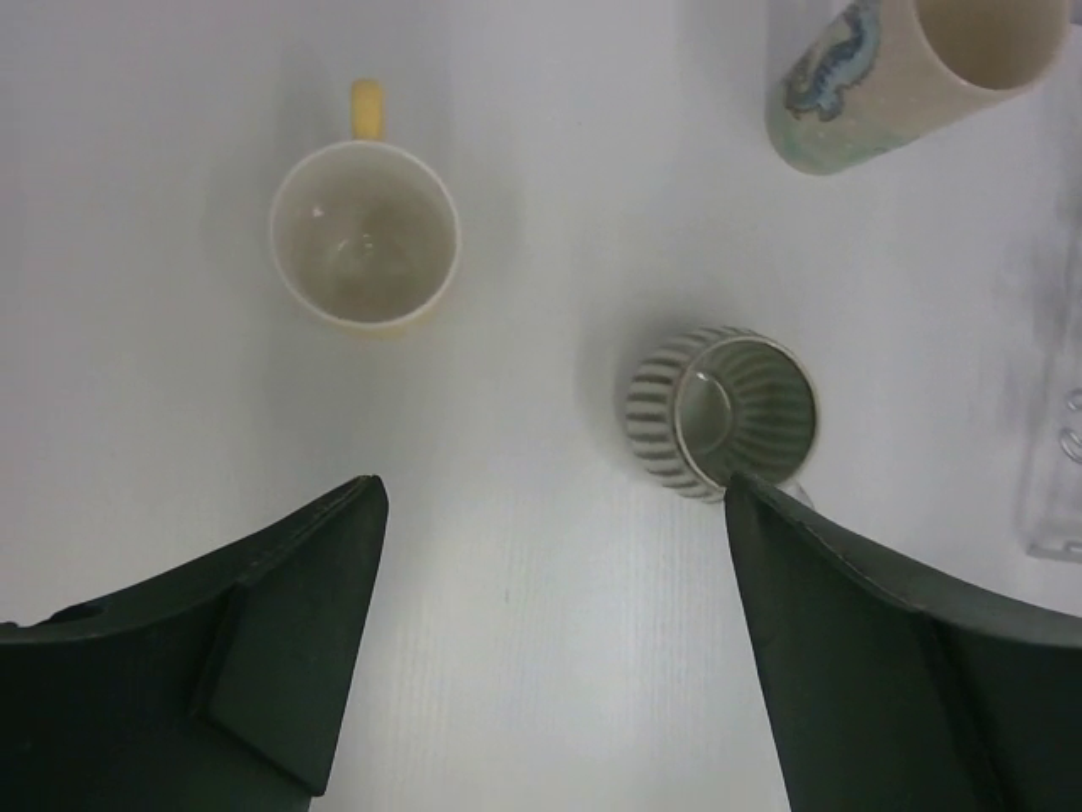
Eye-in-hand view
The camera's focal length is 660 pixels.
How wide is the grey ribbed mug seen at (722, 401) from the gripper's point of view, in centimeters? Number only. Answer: 10.4
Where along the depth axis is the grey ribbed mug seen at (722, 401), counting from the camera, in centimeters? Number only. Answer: 42.4
